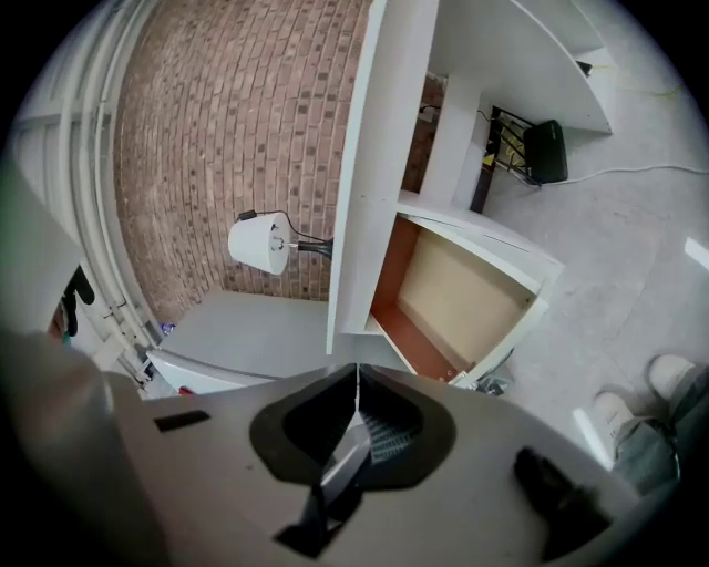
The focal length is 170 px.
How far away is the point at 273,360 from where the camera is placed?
23.10 inches

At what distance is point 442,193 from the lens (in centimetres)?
60.4

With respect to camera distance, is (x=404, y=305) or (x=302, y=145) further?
(x=302, y=145)

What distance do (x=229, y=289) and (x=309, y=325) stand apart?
0.667 meters

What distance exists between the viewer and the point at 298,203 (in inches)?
29.70

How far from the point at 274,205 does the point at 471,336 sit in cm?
93.4

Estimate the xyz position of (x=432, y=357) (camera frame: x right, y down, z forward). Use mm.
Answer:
(186, 181, 371)

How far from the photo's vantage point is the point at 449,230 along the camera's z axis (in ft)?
0.722

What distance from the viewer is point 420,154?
654mm

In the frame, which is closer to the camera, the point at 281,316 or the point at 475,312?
the point at 475,312

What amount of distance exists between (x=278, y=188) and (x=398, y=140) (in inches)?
28.50

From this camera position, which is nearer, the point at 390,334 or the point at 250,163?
the point at 390,334

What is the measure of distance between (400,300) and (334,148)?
2.360ft

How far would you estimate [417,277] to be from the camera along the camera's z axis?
0.434 meters

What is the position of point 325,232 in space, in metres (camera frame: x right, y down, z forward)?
(-0.164, -0.266, 0.840)

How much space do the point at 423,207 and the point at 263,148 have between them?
815mm

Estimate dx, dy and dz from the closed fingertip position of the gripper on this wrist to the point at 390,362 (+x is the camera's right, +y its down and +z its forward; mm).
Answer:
(151, 286, 564)

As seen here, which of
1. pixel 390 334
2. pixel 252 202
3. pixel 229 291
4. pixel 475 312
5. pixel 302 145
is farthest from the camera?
pixel 229 291

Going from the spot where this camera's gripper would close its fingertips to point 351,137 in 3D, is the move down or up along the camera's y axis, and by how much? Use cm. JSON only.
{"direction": "up", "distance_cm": 20.8}

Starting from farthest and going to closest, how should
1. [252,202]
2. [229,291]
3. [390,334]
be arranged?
[229,291] > [252,202] > [390,334]

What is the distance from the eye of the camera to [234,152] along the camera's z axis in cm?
58.3

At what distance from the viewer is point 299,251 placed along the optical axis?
0.885 metres

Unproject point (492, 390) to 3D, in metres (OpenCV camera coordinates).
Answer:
(0.616, 0.487, 0.559)

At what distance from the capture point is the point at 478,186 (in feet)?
2.244

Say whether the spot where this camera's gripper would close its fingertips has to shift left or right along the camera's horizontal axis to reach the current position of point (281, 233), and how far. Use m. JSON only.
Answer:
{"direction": "left", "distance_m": 0.269}

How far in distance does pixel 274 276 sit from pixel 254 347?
45.9 cm

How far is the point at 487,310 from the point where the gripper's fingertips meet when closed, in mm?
301
